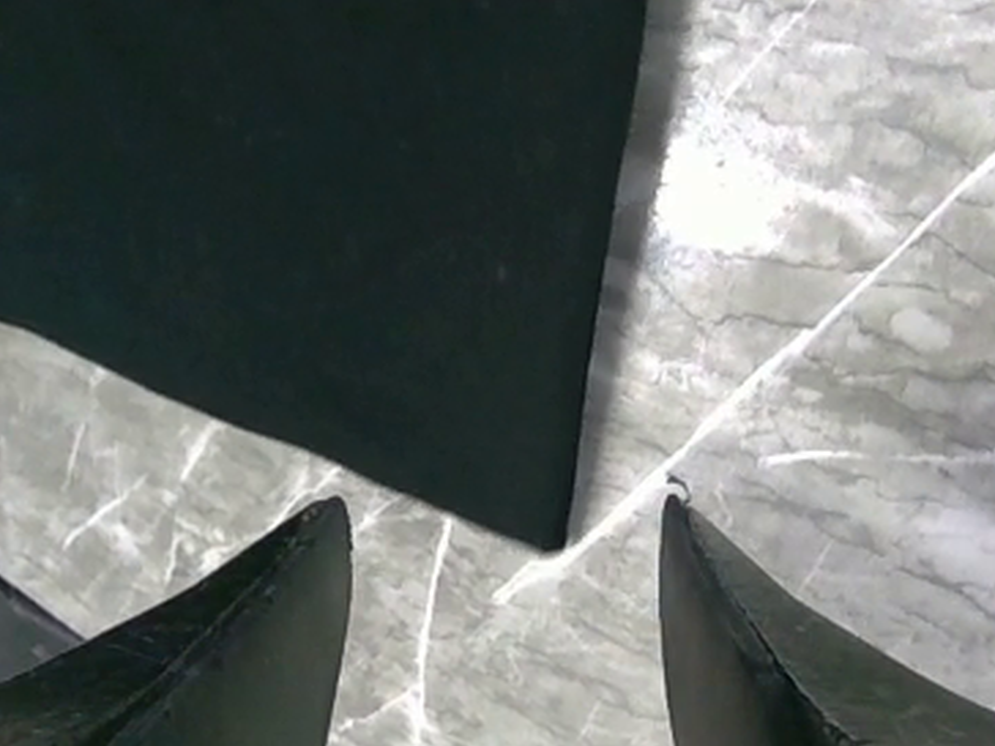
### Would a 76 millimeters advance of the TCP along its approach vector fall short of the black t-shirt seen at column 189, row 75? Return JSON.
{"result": true}

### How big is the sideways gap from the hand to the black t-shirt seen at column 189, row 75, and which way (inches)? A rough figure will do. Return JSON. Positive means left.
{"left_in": 3}

